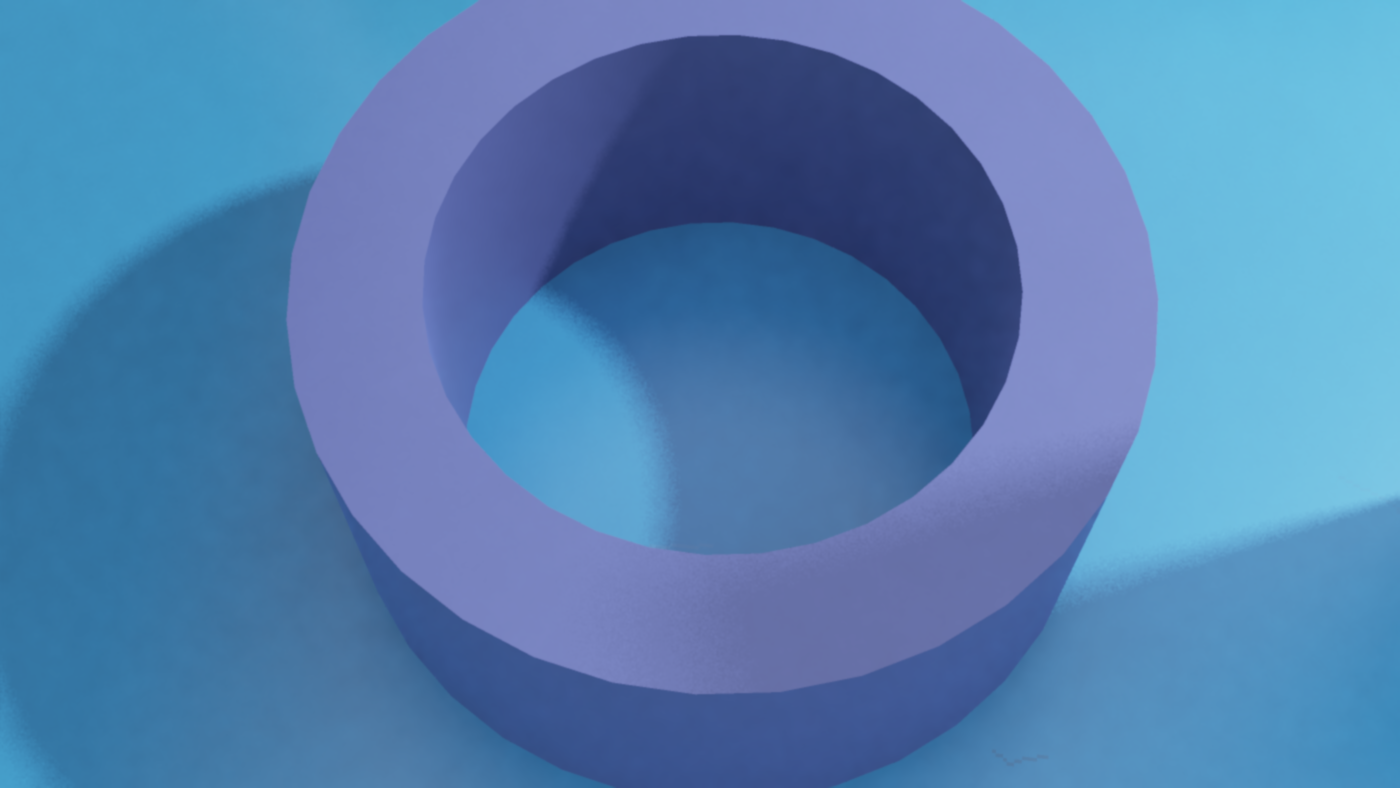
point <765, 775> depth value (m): 0.244
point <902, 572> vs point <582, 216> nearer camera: point <902, 572>
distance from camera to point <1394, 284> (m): 0.292
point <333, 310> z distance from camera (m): 0.235
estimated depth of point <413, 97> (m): 0.249
